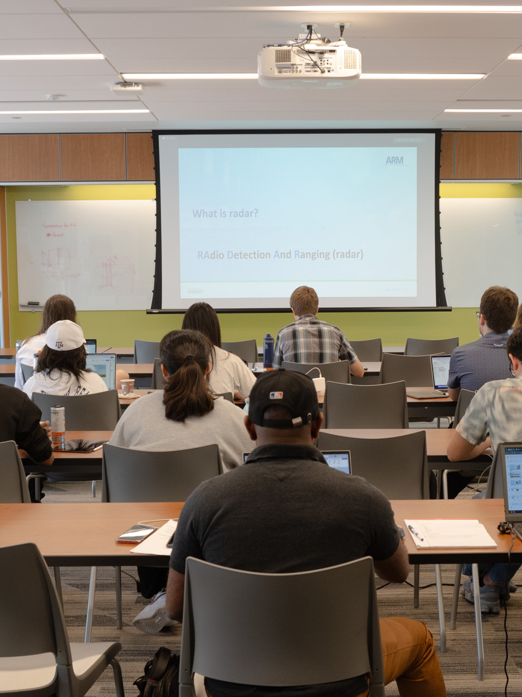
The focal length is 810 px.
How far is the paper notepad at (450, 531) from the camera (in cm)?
228.3
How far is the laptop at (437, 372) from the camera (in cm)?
501.2
